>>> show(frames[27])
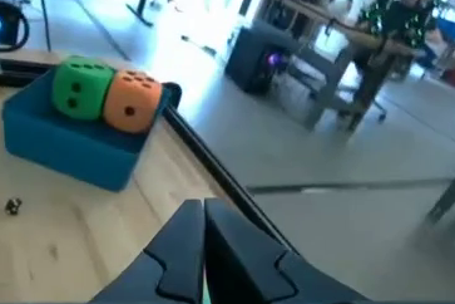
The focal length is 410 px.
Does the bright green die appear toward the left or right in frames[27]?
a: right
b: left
b
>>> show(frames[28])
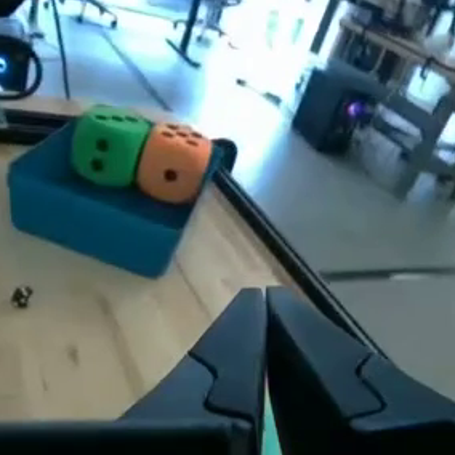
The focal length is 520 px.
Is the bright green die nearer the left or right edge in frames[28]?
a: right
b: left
b
